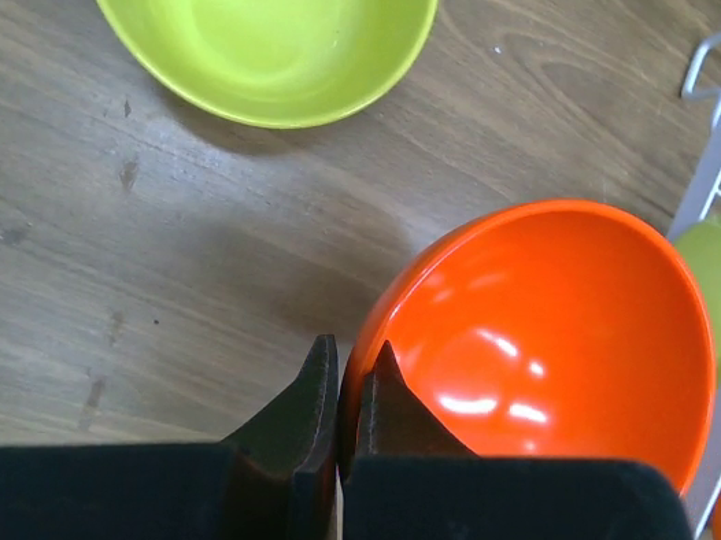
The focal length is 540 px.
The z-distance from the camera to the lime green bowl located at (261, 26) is 8.4 in.
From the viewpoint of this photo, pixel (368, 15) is 8.3 in away.
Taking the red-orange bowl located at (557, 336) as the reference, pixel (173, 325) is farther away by 2.0 in.
